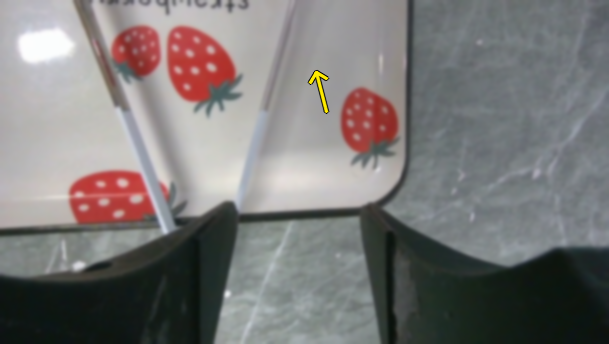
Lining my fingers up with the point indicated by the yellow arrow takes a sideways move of 1 cm right.
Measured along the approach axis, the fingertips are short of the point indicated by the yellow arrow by 13 cm.
